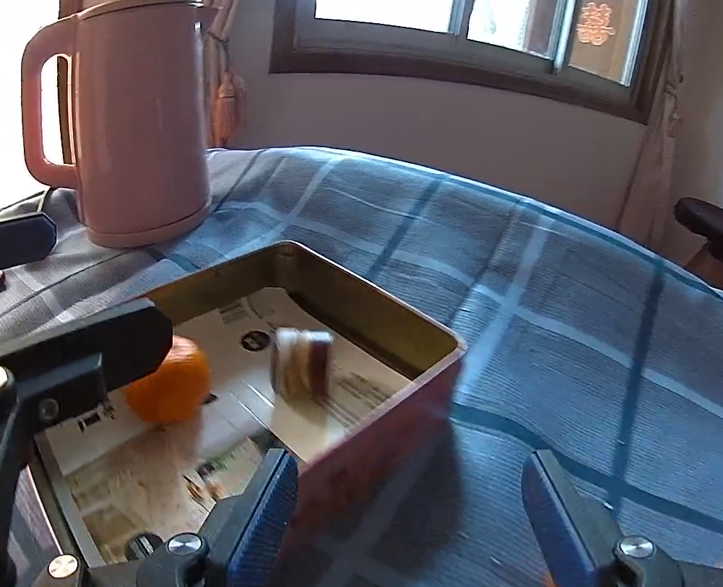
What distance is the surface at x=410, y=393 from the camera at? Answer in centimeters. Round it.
18 centimeters

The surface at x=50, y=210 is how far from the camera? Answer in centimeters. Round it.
40 centimeters

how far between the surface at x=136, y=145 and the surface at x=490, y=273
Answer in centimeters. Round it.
32 centimeters

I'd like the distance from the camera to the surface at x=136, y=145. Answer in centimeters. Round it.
34 centimeters

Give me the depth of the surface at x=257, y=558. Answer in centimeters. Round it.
8 centimeters

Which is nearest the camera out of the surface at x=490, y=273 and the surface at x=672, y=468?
the surface at x=672, y=468

